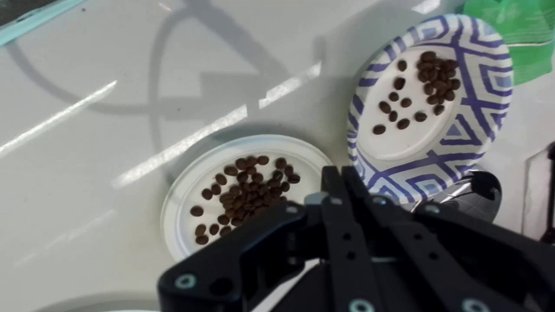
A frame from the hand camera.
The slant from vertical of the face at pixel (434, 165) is 26°.
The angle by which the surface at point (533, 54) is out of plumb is 72°.
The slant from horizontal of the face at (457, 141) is 64°.
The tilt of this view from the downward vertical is 32°.
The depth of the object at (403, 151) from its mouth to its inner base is 1.3 inches.
